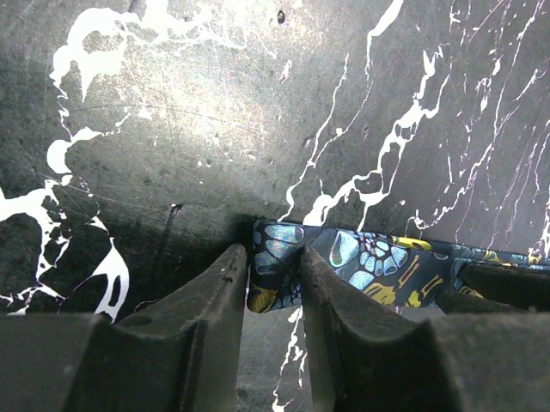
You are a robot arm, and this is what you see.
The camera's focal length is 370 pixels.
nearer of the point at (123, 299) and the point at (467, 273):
The point at (123, 299)
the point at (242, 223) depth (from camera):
5.8 in
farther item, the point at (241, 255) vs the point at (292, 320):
The point at (292, 320)
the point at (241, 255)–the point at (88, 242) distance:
2.0 in
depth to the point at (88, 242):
4.7 in
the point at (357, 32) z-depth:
6.2 in
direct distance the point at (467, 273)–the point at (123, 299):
7.8 in
